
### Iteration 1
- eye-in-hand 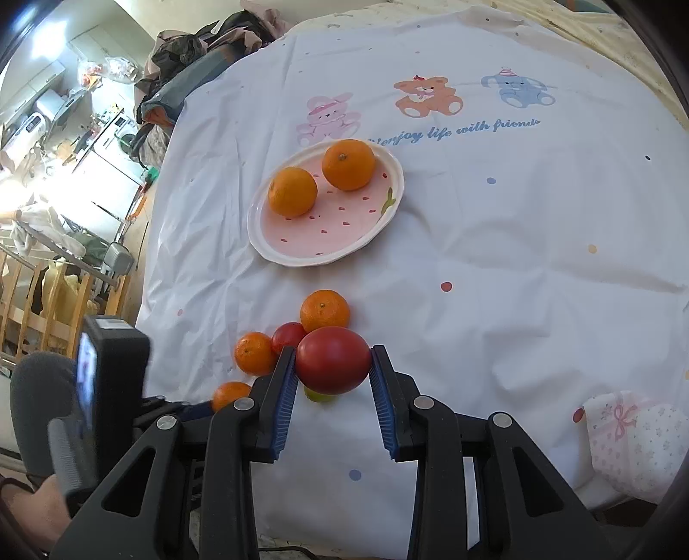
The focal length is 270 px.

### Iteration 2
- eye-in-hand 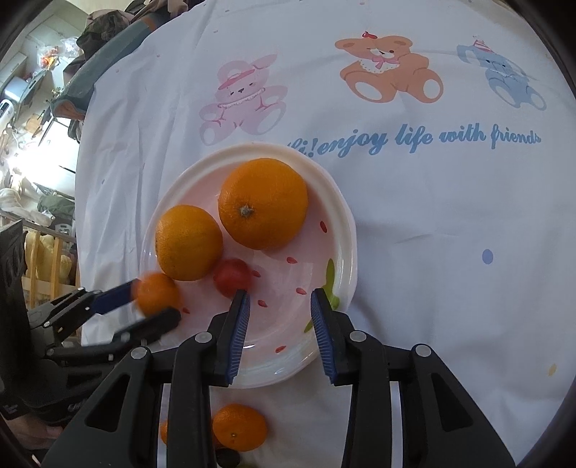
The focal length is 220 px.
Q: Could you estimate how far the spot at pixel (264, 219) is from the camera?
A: 131 mm
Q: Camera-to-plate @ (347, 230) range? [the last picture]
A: 132 mm
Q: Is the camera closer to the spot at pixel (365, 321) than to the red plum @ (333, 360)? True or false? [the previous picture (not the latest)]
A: False
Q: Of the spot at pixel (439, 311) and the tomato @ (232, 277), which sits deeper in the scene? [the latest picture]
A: The tomato @ (232, 277)
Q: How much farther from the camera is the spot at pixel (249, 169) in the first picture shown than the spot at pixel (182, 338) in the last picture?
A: 217 mm
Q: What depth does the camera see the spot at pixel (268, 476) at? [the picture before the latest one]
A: 193 mm
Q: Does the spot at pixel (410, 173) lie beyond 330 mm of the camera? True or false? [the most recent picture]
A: False
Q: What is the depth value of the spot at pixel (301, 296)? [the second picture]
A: 154 mm
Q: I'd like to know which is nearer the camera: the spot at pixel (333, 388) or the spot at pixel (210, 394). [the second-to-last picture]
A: The spot at pixel (333, 388)
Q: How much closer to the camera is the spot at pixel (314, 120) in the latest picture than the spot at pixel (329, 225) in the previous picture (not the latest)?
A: 131 mm
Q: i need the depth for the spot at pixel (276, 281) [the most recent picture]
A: 166 mm
